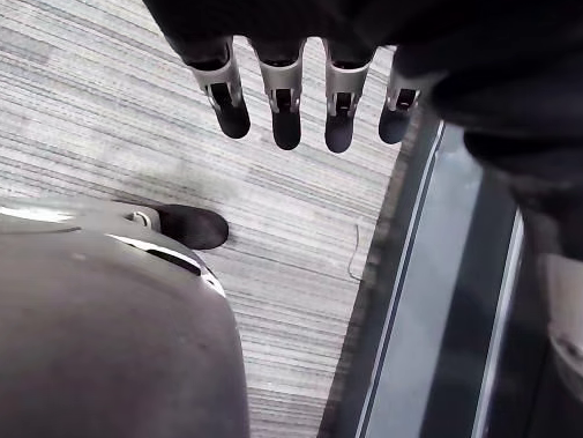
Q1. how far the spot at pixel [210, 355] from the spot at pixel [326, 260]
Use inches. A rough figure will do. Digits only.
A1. 20

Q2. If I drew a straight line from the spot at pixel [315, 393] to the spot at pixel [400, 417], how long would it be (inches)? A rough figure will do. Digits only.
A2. 7

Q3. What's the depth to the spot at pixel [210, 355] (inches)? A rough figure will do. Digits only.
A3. 5

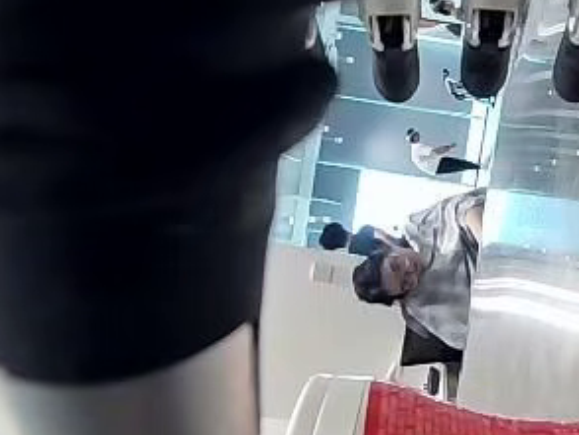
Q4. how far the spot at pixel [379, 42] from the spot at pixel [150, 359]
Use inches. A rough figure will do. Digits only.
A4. 5

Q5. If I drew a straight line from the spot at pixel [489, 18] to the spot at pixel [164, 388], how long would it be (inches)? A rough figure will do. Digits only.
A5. 5

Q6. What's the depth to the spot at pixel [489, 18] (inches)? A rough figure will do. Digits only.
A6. 6

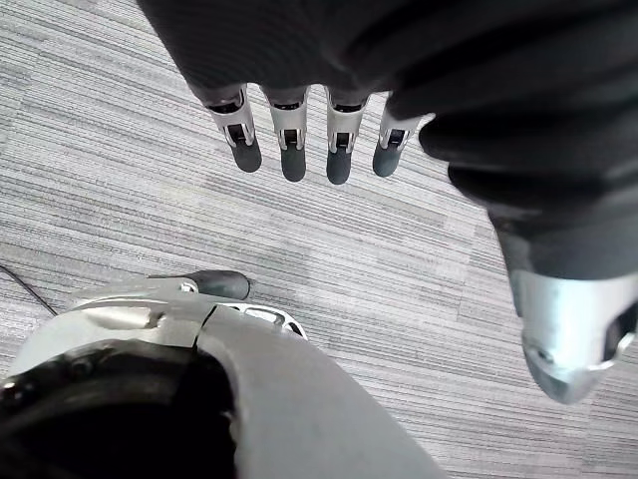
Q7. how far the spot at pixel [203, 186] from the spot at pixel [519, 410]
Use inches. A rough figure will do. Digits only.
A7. 35

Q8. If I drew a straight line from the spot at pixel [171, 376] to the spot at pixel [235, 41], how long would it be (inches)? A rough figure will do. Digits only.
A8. 5

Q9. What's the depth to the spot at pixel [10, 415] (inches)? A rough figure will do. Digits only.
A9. 4

